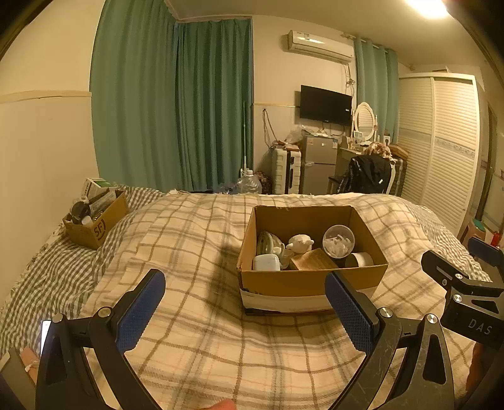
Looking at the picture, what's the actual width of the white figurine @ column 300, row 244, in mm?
47 millimeters
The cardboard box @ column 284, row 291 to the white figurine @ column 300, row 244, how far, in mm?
137 millimeters
